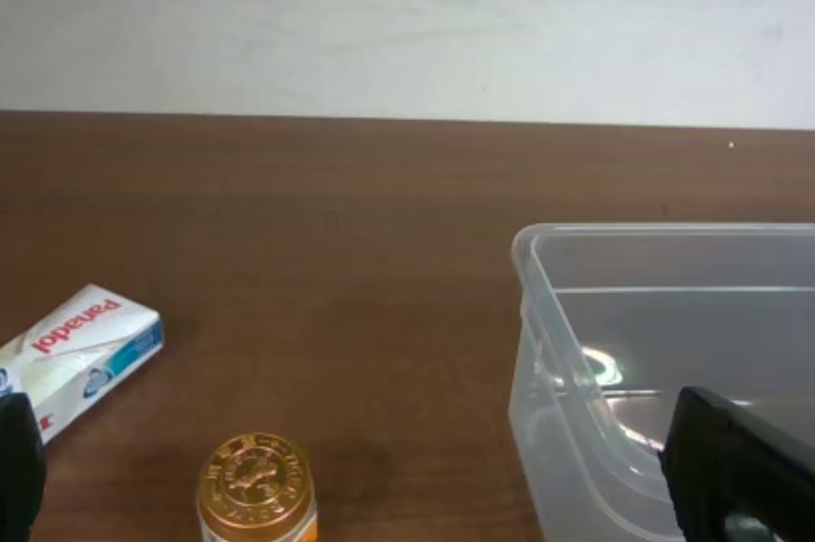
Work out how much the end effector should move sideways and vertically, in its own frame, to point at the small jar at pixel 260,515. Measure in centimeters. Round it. left by 3 centimeters, then down by 12 centimeters
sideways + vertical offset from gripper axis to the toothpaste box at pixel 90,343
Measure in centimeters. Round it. left by 13 centimeters, then down by 13 centimeters
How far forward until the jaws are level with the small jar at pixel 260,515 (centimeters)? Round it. roughly 8 centimeters
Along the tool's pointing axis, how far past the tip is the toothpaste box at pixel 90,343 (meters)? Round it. roughly 0.18 meters
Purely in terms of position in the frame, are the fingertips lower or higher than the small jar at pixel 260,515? higher
